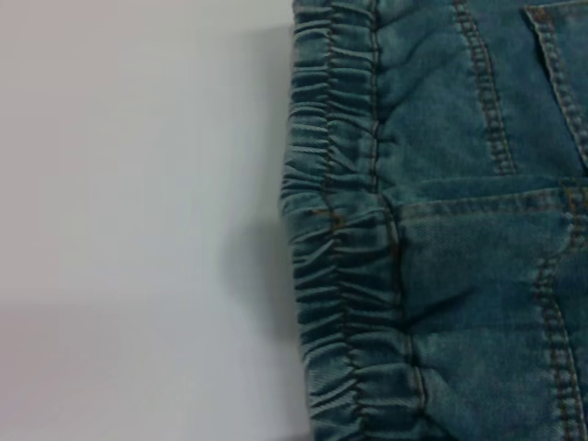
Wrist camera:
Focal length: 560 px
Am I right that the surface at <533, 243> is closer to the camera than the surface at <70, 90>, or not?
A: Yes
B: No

A: Yes

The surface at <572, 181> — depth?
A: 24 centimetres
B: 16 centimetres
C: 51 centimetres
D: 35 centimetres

A: 24 centimetres

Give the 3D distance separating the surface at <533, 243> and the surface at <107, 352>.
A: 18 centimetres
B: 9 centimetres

A: 18 centimetres

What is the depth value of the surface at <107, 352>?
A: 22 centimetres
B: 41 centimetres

A: 22 centimetres

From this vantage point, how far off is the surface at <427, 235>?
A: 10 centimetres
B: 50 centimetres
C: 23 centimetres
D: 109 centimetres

C: 23 centimetres

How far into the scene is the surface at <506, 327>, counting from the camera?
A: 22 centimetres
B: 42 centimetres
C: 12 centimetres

A: 22 centimetres

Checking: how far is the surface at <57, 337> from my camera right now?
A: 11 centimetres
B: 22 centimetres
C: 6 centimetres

B: 22 centimetres

